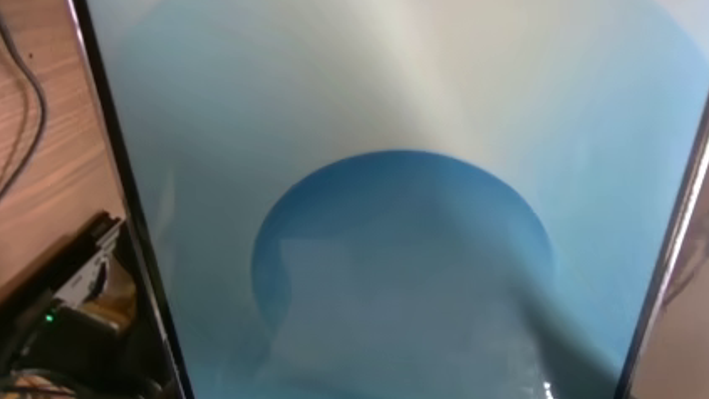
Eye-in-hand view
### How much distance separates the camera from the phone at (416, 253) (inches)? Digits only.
2.8

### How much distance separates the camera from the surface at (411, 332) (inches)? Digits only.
3.0

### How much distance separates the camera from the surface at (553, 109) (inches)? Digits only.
2.4

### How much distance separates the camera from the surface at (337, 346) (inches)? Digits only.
3.1

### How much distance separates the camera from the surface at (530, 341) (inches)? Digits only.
2.9

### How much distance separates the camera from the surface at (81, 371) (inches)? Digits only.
18.9

